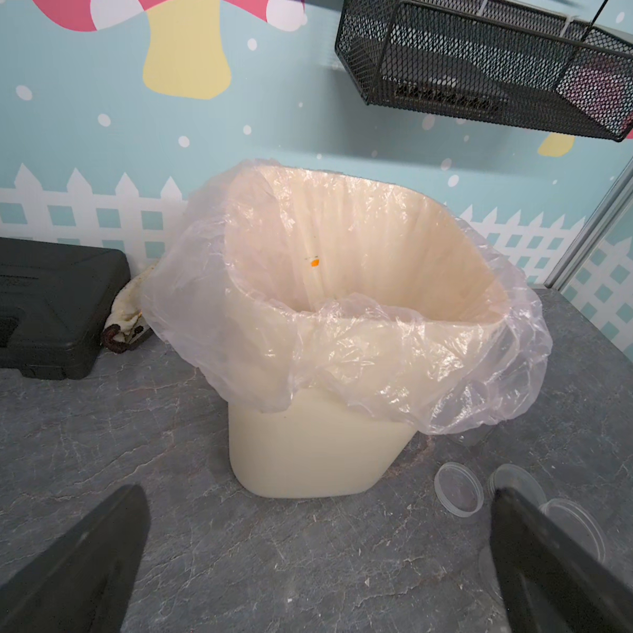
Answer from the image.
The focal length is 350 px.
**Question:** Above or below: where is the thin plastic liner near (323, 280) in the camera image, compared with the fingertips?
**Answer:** Above

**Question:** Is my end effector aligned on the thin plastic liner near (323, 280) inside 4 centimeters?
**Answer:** No

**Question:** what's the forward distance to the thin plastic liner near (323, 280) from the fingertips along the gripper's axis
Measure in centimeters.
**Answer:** 32.9

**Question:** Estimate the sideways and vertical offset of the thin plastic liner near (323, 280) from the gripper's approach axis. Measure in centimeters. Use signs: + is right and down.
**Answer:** [0.9, 7.6]

